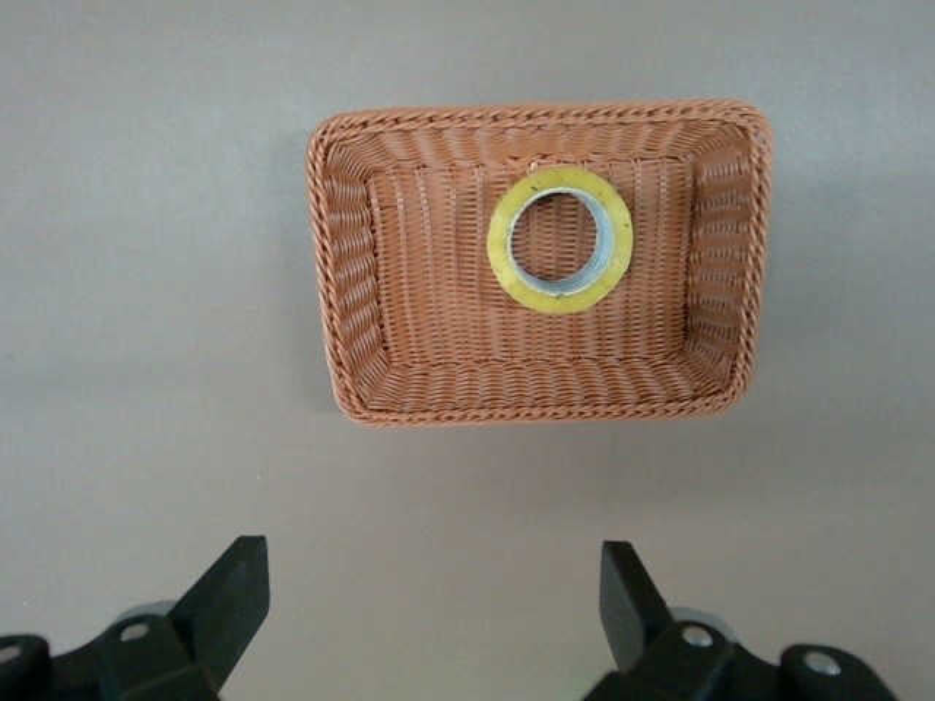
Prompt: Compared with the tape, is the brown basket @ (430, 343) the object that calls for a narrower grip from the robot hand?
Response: no

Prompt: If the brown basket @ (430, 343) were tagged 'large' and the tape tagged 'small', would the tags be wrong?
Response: no

